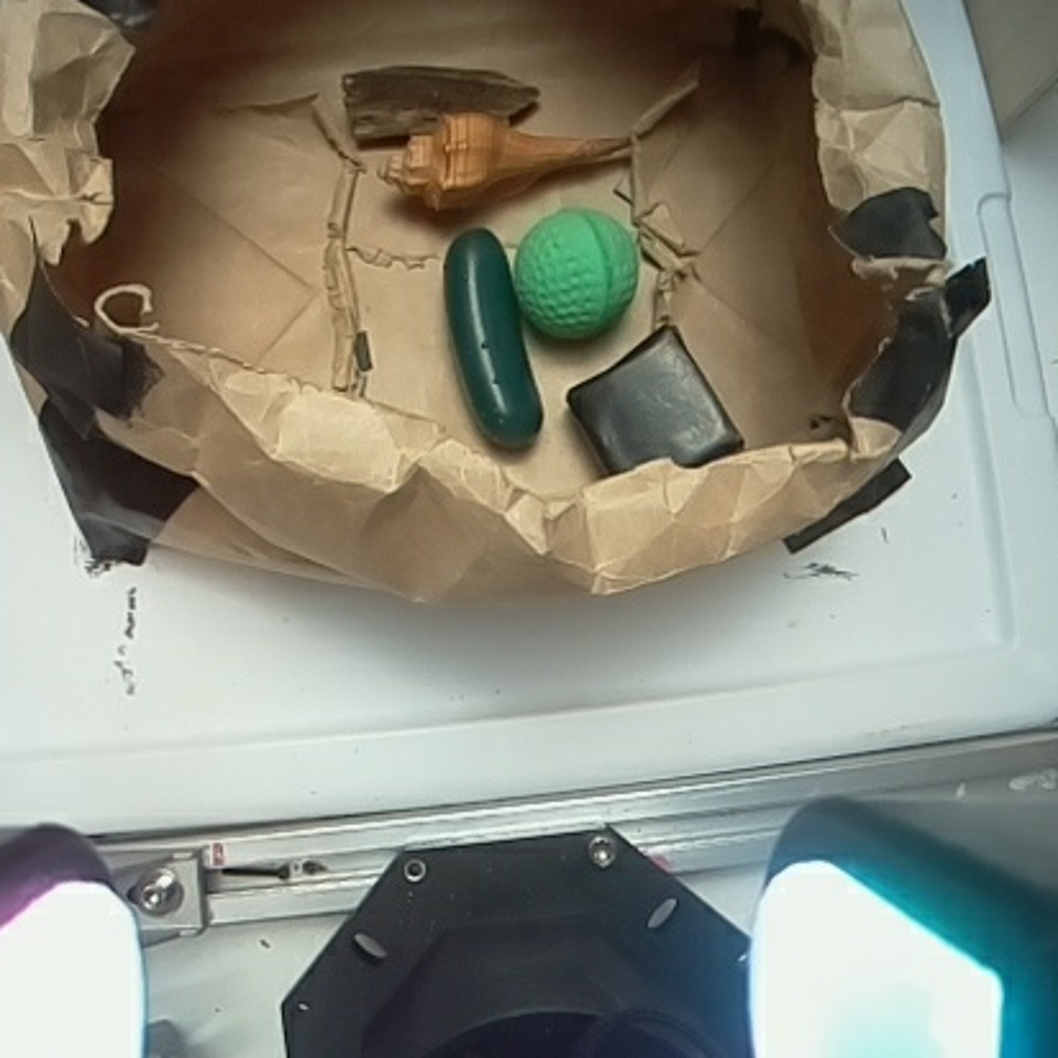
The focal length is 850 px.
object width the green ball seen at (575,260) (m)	0.040
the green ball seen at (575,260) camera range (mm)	279
